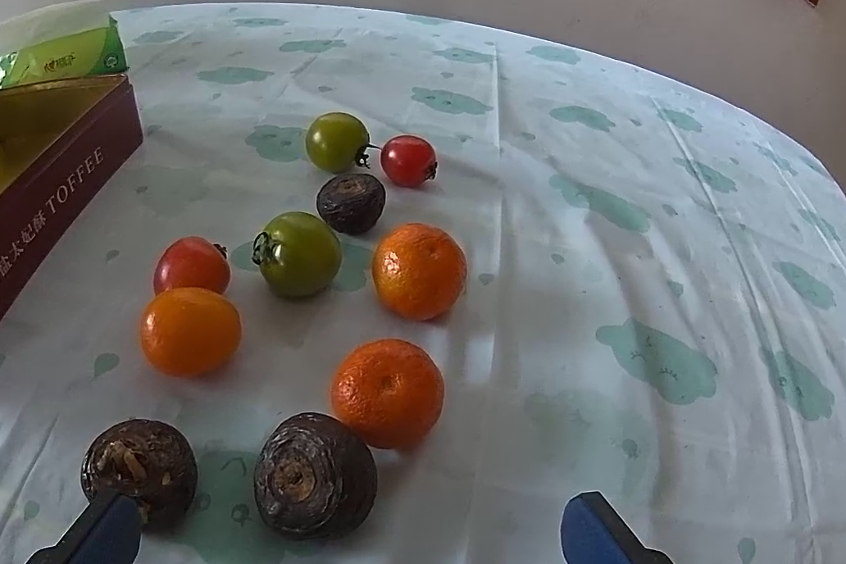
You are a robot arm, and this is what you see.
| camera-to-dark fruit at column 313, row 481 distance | 6 in. |
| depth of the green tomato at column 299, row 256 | 8 in. |
